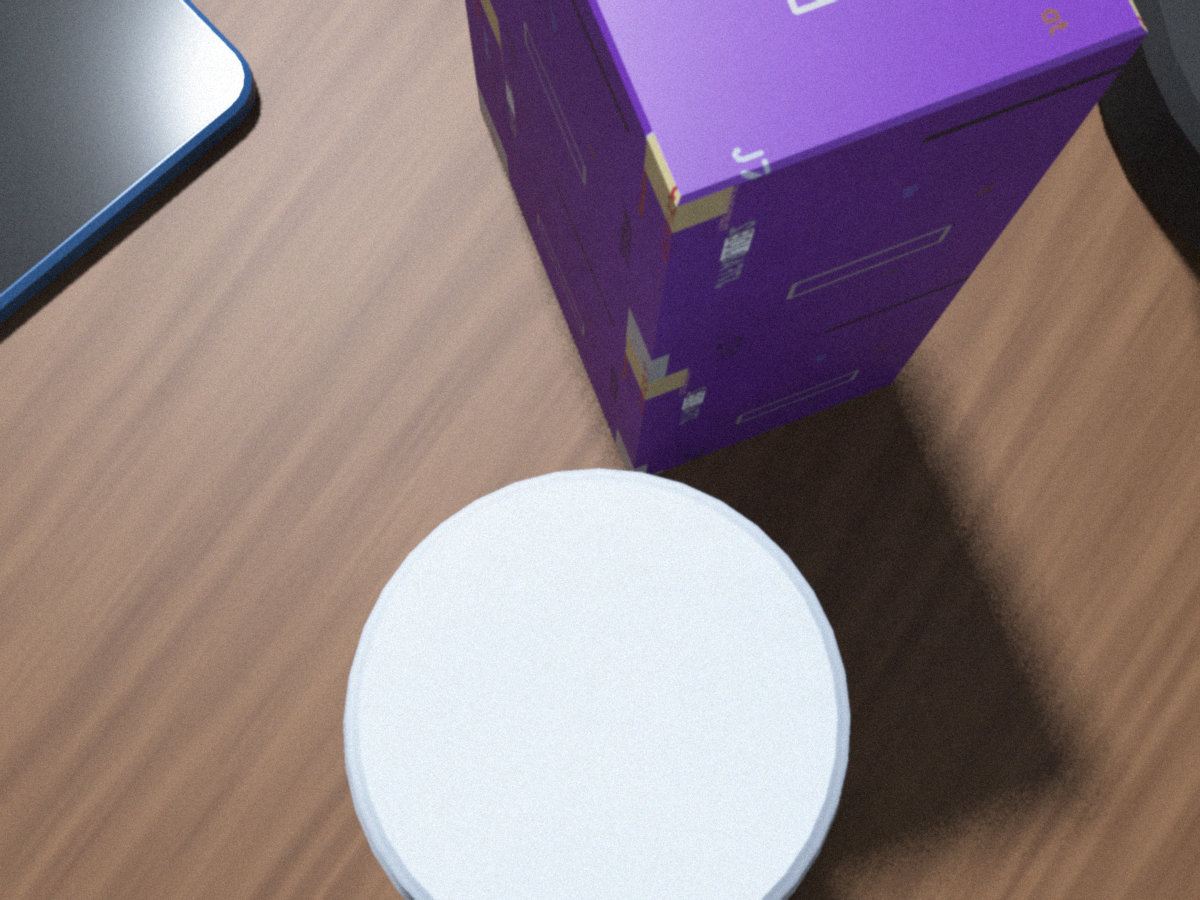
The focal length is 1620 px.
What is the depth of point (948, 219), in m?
0.238
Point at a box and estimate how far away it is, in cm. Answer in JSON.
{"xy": [773, 183], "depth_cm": 19.2}
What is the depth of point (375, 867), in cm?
32.7
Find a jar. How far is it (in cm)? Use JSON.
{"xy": [597, 702], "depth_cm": 20.7}
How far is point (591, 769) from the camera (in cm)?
20.6
